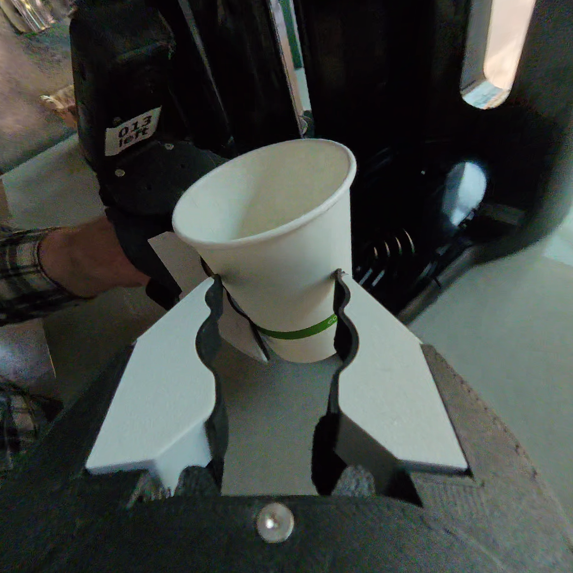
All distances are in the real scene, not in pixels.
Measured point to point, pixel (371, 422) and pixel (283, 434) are 0.167 m apart.
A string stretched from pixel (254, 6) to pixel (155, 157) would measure 0.205 m.
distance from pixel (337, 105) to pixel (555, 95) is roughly 0.203 m
